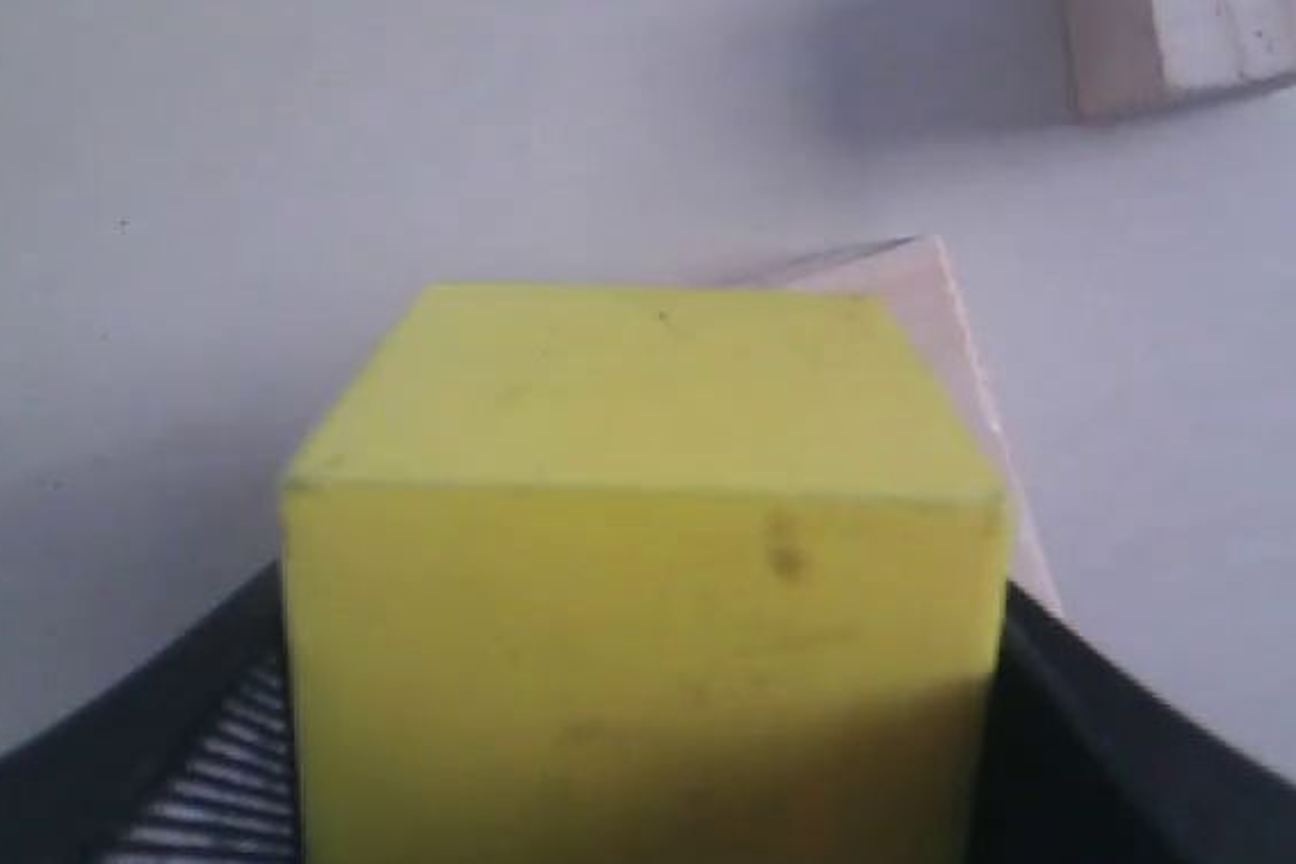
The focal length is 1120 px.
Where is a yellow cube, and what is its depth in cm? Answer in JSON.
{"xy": [649, 557], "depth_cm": 7.9}
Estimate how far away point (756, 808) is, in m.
0.085
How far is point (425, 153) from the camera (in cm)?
27.5
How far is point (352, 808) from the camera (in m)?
0.086
